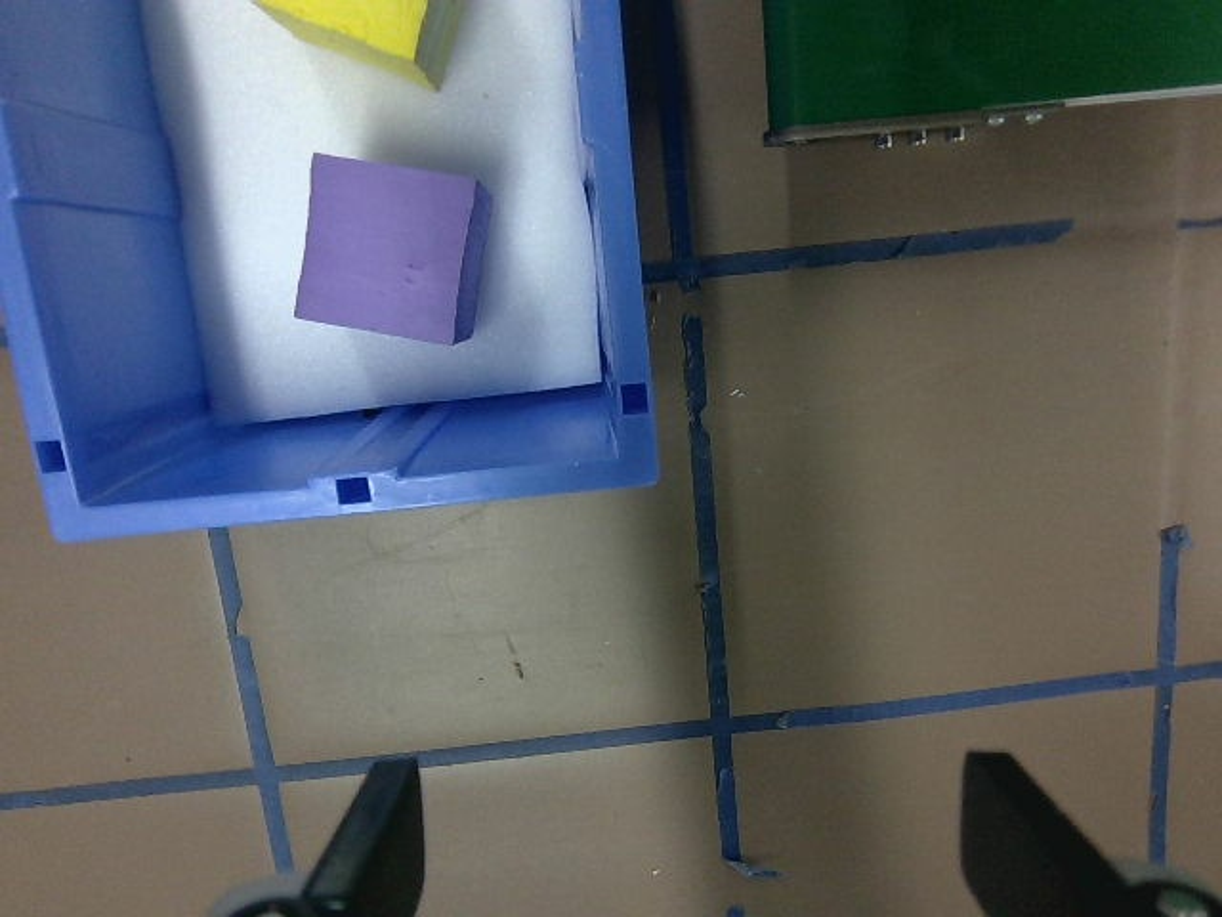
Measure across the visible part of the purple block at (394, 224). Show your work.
Real size ≈ 5.9 cm
Opposite edges: (380, 332), (402, 166)
Size in the image = sqrt((402 - 380)^2 + (332 - 166)^2) = 167 px
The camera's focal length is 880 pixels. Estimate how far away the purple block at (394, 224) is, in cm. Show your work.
Depth = focal length * real size / size in the image = 880 * 5.9 / 167 = 31.1 cm
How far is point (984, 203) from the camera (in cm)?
41.0
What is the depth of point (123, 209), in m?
0.33
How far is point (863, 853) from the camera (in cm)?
48.8
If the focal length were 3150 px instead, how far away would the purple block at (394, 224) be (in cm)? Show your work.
Depth = focal length * real size / size in the image = 3150 * 5.9 / 167 = 111.3 cm
